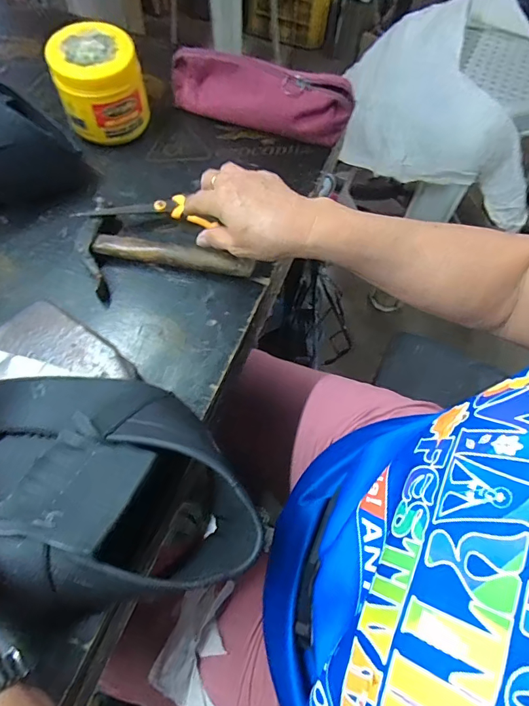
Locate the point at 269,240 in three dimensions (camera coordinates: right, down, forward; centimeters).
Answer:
(0.4, -9.4, 36.4)

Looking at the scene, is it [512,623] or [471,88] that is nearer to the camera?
[512,623]

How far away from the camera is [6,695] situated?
23.8 centimetres

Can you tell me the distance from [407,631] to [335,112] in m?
0.517

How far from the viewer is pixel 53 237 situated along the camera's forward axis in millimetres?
472

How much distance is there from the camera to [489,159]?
0.871 m

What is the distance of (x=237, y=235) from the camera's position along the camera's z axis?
1.231 feet

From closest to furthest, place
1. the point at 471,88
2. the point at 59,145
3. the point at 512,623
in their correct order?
1. the point at 512,623
2. the point at 59,145
3. the point at 471,88

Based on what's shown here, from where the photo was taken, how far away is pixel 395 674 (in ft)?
0.637

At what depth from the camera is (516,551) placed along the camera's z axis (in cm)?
18.7

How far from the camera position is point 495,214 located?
99.6 cm

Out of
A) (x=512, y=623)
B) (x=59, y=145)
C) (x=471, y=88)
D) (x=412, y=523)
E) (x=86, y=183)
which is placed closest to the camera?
(x=512, y=623)

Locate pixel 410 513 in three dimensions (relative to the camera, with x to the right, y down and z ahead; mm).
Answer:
(79, 87, 236)

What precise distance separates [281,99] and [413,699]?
55.6 centimetres

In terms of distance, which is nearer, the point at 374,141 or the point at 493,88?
the point at 493,88

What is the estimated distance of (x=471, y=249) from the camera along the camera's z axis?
356 millimetres

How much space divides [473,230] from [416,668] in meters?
0.322

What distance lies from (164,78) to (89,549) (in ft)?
2.046

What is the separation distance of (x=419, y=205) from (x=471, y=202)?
0.428 meters

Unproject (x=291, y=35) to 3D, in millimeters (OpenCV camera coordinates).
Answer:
(113, -1361, 1855)

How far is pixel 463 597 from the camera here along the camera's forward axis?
19.4 centimetres

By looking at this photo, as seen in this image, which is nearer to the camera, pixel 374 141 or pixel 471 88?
pixel 471 88

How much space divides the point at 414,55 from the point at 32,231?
80.8 cm
